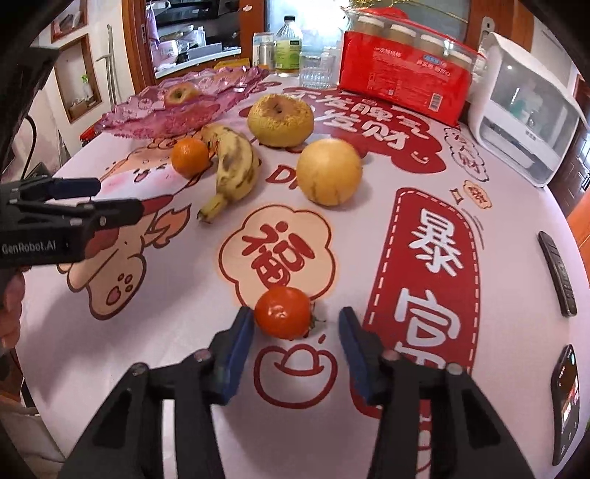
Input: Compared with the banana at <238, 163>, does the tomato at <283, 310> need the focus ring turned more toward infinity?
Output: no
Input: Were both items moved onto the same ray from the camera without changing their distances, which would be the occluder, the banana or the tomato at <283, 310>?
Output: the tomato
